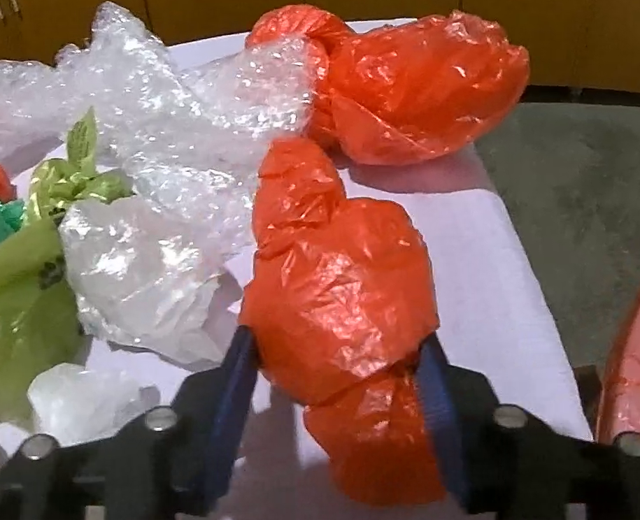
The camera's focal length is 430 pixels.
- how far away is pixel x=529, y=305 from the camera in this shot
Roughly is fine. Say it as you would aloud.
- Fourteen centimetres
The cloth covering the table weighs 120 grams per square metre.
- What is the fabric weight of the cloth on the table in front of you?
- 120 grams per square metre
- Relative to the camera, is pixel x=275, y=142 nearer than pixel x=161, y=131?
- Yep
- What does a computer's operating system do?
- It manages the computer's hardware and lets other programs run.
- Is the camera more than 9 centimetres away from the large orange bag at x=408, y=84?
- Yep
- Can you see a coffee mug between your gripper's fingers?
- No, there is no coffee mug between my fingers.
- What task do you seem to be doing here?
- I seem to be picking up or sorting plastic bags on a table.
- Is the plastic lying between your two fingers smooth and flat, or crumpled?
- It is crumpled and bunched up.
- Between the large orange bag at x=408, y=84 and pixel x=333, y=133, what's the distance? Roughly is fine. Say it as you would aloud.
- Four centimetres
